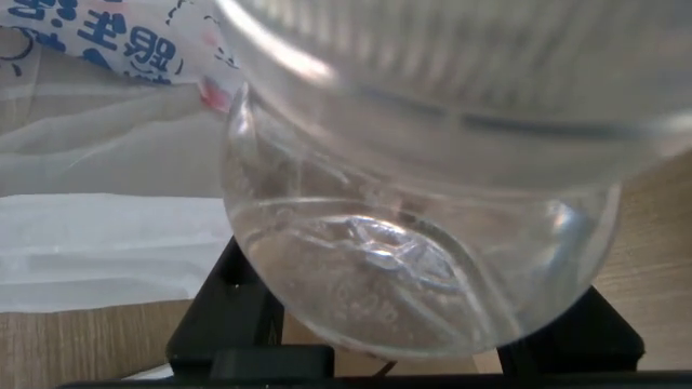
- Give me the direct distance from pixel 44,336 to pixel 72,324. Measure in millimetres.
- Around 12 millimetres.
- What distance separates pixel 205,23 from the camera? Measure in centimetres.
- Around 26.0 centimetres.
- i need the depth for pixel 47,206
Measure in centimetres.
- Around 13.9 centimetres.
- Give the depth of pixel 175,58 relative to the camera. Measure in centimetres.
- Around 26.4 centimetres.
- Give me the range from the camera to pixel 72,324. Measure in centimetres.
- Around 18.2 centimetres.
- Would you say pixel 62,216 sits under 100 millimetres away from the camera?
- No.
